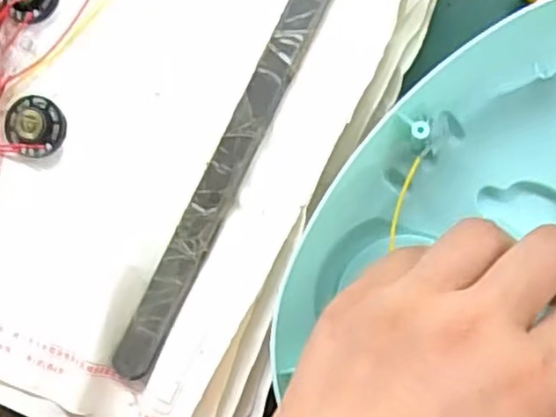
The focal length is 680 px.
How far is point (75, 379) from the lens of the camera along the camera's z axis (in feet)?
0.981

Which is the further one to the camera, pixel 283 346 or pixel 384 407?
pixel 283 346

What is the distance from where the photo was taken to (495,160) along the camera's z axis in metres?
0.265

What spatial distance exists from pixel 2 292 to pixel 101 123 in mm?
90

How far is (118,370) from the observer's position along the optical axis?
30.1 cm

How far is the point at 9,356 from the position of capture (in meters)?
0.301

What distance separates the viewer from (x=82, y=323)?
0.983 ft

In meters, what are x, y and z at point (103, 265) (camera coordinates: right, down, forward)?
(-0.079, 0.026, 0.302)

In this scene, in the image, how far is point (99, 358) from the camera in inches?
11.74

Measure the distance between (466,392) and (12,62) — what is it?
245 mm

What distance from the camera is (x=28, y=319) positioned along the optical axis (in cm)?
30.5

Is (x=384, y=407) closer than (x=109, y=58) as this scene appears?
Yes

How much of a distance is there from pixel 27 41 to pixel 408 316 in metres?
0.220

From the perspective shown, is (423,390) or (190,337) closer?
(423,390)

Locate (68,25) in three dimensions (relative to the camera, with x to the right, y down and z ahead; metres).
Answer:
(-0.098, -0.085, 0.317)

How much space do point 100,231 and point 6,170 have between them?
0.054m

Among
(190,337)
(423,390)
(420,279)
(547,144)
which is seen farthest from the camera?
(190,337)

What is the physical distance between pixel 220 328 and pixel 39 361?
8.6cm

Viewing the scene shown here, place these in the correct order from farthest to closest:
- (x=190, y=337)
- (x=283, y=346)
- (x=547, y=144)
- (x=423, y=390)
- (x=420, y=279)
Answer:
(x=190, y=337)
(x=547, y=144)
(x=283, y=346)
(x=420, y=279)
(x=423, y=390)

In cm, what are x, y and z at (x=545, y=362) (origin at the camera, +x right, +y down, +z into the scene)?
(7.4, 4.2, 18.8)

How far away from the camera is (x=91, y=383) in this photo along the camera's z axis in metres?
0.301

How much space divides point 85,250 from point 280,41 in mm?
127

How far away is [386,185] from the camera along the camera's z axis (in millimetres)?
259
